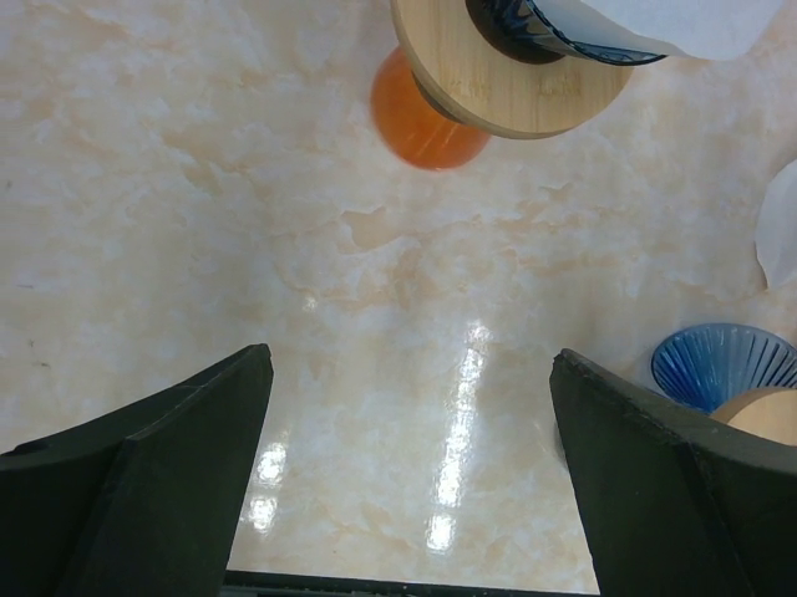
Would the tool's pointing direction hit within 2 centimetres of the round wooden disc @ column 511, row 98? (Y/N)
N
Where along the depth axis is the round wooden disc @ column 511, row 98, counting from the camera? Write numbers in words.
twenty-one centimetres
